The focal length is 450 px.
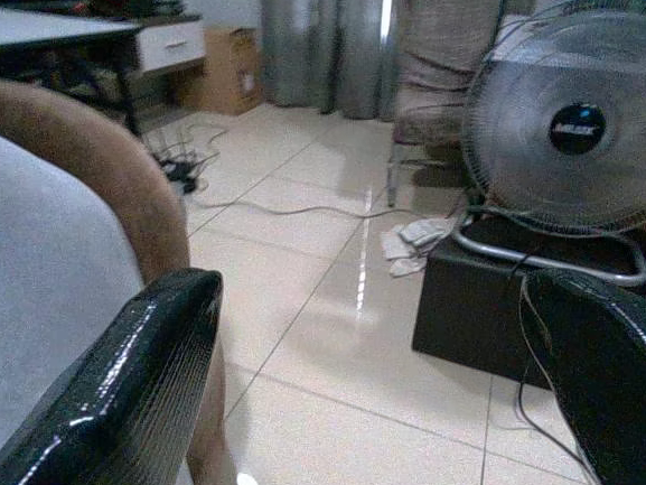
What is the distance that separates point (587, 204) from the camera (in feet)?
2.937

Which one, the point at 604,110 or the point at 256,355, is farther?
the point at 256,355

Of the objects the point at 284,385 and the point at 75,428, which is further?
the point at 284,385

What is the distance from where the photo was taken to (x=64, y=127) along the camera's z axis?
0.739 metres

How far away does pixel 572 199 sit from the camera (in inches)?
35.54

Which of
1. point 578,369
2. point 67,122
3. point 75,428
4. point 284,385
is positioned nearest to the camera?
point 75,428

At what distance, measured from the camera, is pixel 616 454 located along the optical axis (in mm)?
72

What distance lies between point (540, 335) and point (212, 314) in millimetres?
69

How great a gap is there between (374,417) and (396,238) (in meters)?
0.705

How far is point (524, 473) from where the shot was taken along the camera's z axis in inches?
34.65

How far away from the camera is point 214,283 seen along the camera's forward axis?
0.319 ft

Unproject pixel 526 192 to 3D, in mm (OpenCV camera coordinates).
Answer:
(426, -105, 941)

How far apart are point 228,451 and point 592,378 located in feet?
3.140

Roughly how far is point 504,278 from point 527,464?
0.372 meters

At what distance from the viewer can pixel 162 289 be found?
0.082 m

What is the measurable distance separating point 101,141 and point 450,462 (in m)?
0.867

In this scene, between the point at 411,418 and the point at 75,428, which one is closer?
the point at 75,428

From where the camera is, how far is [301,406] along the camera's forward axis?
1.009 m

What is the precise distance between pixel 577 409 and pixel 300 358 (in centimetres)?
107.6

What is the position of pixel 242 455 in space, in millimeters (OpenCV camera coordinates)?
(-161, 425, 912)

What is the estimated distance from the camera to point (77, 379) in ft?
0.205

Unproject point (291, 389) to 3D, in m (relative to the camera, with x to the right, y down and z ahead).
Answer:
(-0.072, 0.337, 1.047)

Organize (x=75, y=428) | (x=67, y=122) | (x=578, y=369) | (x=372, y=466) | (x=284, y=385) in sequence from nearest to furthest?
(x=75, y=428) < (x=578, y=369) < (x=67, y=122) < (x=372, y=466) < (x=284, y=385)
